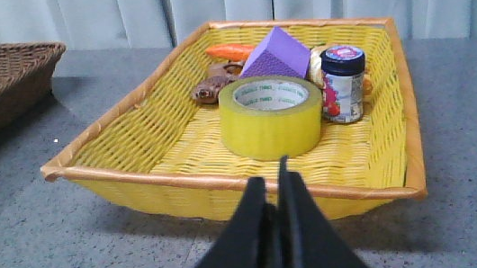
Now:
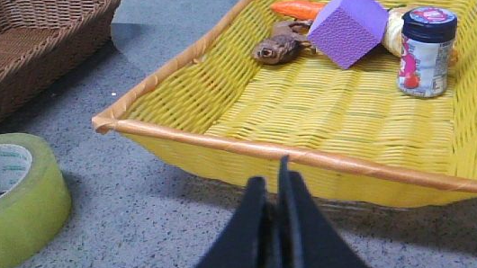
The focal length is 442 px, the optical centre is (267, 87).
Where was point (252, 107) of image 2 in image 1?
[193, 144]
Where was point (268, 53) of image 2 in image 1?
[206, 94]
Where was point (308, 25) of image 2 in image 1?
[241, 66]
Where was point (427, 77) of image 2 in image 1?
[346, 105]
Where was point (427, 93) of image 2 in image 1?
[347, 120]
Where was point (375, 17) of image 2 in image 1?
[299, 56]
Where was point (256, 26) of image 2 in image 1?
[193, 69]
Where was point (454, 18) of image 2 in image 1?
[362, 54]
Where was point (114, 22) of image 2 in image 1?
[55, 76]
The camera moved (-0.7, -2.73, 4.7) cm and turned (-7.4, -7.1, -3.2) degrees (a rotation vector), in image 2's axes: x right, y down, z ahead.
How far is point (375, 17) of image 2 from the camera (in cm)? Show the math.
Same point in image 1: (299, 56)
Lens distortion: small
Without the rotation = (299, 56) rotated by (7.4, 7.1, 3.2) degrees = (359, 0)
Disparity in y = 0 - 17 = -17 px
Pixels from centre = 0 - 87 = -87 px
Depth = (focal length * move down - pixels from centre * move ahead) / disparity = (442 * (-2.73) - (-87) * 4.7) / (-17) = (-1206.66 - (-408.9)) / (-17) = -797.76 / (-17) = 46.9 cm
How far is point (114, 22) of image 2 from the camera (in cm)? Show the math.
Same point in image 1: (55, 76)
Lens distortion: small
Without the rotation = (55, 76) rotated by (7.4, 7.1, 3.2) degrees = (119, 10)
Disparity in y = 10 - 22 = -12 px
Pixels from centre = 10 - 87 = -77 px
Depth = (focal length * move down - pixels from centre * move ahead) / disparity = (442 * (-2.73) - (-77) * 4.7) / (-12) = (-1206.66 - (-361.9)) / (-12) = -844.76 / (-12) = 70.4 cm
